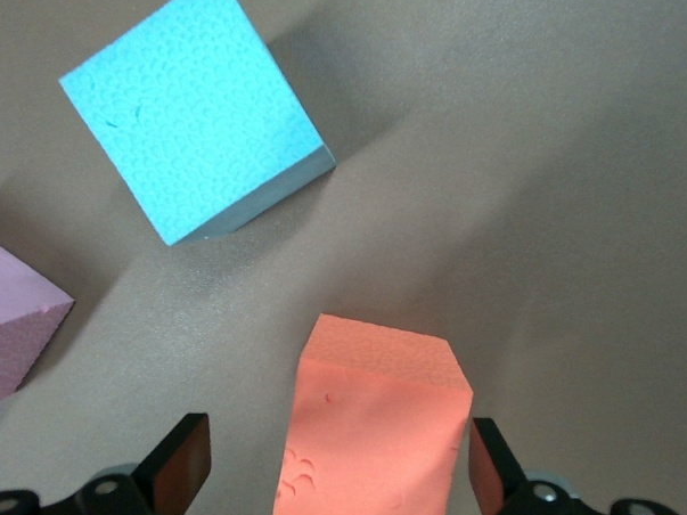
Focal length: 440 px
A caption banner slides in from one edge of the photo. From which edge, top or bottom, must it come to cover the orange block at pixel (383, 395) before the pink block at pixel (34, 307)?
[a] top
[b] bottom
[b]
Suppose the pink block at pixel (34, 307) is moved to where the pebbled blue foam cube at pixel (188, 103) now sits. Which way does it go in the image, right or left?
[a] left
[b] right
[b]
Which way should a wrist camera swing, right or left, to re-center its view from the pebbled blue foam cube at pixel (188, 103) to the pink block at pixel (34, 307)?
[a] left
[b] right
[a]
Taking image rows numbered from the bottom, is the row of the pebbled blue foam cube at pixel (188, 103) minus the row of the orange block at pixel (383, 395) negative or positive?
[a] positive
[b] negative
[a]
